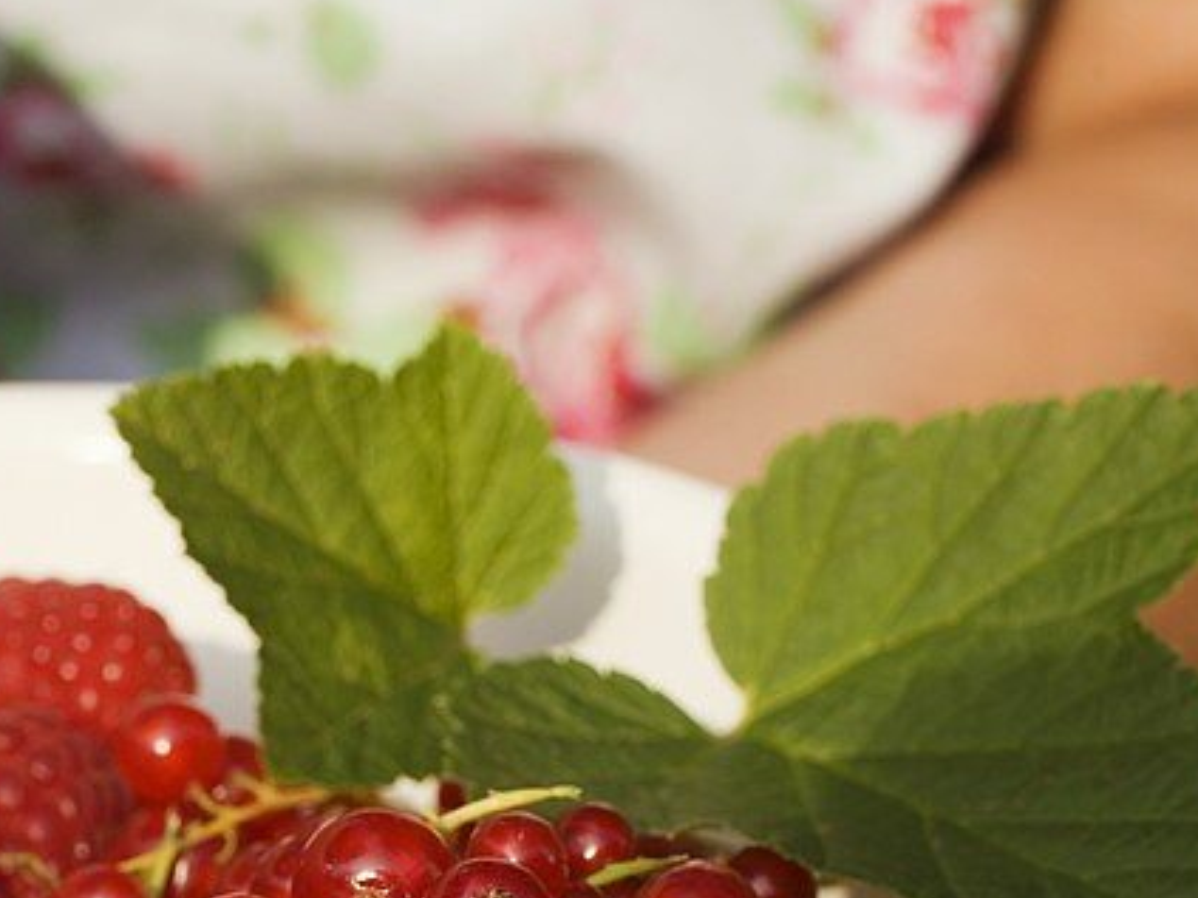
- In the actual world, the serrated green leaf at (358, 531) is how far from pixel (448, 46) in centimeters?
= 13.8
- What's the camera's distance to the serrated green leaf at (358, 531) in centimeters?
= 35.8
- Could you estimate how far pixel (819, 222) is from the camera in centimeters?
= 48.7
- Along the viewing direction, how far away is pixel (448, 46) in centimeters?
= 48.1
